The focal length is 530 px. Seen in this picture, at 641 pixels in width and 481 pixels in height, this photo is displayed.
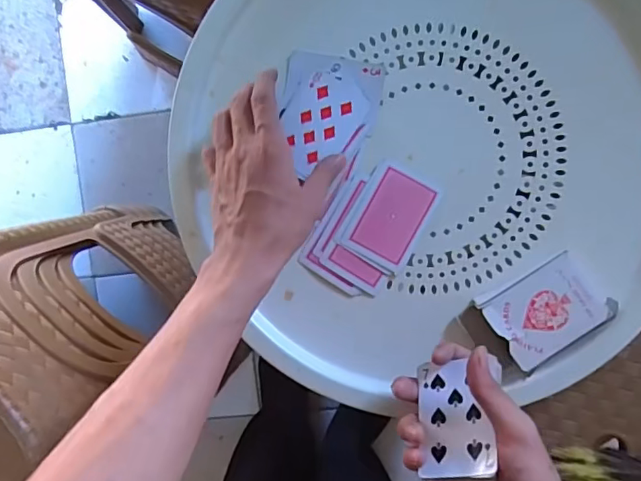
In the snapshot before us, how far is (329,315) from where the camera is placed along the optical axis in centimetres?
48.7

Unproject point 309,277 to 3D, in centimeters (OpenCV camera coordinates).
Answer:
(-1.0, 3.4, 48.4)

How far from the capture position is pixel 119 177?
101.3 centimetres

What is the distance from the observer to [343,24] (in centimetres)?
46.6

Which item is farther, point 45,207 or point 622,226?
point 45,207

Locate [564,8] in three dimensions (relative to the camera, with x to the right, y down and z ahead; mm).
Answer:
(202, -193, 439)

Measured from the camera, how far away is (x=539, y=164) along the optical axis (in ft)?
1.503

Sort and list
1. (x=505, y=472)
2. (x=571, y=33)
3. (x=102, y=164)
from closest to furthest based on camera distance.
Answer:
1. (x=505, y=472)
2. (x=571, y=33)
3. (x=102, y=164)

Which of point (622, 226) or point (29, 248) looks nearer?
point (622, 226)

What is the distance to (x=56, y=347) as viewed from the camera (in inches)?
20.98

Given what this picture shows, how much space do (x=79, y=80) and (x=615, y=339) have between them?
98.4 cm

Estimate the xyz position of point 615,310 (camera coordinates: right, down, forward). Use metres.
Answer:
(0.247, 0.059, 0.441)

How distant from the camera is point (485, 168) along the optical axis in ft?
1.517

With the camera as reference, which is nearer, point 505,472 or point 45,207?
point 505,472

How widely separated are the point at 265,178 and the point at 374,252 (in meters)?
0.134

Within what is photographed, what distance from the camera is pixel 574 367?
0.450m

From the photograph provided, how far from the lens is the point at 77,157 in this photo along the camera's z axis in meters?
1.015

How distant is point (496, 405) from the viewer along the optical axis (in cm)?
35.6

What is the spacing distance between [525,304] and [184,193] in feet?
1.016

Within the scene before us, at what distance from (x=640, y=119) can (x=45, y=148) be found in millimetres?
989

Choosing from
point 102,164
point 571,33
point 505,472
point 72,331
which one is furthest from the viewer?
point 102,164

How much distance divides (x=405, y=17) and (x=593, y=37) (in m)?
0.156

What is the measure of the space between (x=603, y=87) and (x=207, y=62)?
34.0 centimetres
